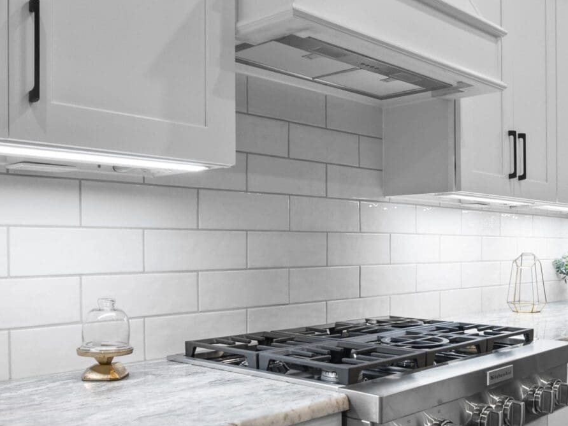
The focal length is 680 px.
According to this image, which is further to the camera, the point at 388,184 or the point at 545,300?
the point at 545,300

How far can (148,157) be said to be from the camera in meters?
1.42

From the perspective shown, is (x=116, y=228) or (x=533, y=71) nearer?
(x=116, y=228)

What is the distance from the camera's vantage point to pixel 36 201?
5.32 ft

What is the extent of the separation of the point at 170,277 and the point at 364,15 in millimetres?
835

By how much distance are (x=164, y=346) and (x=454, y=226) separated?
140 centimetres

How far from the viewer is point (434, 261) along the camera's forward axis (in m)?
2.63

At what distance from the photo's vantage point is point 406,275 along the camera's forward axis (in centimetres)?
251

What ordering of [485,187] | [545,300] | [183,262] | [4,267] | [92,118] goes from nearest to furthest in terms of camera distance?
[92,118] < [4,267] < [183,262] < [485,187] < [545,300]

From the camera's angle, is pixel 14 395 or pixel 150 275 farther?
pixel 150 275

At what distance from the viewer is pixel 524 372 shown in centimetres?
174

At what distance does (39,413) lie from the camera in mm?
1228

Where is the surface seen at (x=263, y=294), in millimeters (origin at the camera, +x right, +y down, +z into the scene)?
(-59, 248, 2055)

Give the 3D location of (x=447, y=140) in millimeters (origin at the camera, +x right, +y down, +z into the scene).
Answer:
(532, -236, 2176)

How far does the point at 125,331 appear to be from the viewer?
1.56 meters

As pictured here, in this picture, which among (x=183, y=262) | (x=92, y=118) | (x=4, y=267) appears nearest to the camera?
(x=92, y=118)

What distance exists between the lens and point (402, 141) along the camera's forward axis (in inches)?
93.2

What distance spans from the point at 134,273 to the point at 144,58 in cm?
60

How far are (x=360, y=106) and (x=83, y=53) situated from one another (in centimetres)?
125

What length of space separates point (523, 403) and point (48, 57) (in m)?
1.36

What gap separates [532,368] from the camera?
1.77 m

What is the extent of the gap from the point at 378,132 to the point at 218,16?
1.04 m

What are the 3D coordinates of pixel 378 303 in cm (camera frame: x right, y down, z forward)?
(34, 33, 241)
